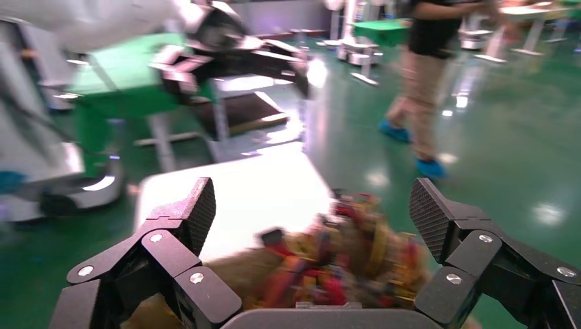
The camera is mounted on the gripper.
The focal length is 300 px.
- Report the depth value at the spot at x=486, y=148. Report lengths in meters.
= 2.438
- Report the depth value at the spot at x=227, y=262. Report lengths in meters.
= 0.415
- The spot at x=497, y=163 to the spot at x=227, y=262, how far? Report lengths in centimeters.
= 248.1
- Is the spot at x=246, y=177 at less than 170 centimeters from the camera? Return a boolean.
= true
